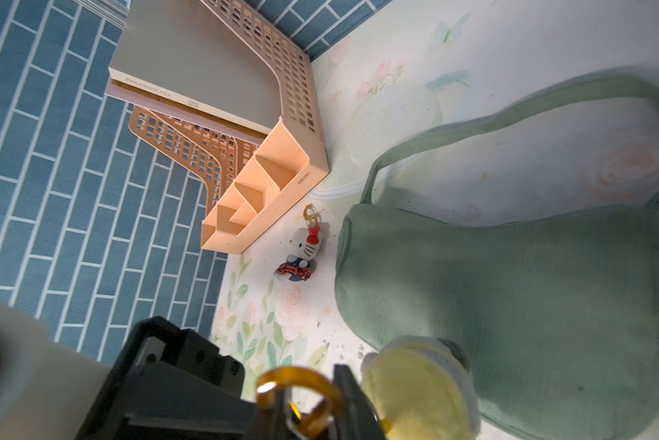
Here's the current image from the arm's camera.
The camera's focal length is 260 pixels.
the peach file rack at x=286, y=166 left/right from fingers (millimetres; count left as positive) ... +41
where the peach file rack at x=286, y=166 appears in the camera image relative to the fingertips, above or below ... above
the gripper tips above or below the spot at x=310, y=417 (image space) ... above
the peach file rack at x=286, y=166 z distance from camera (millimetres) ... 474
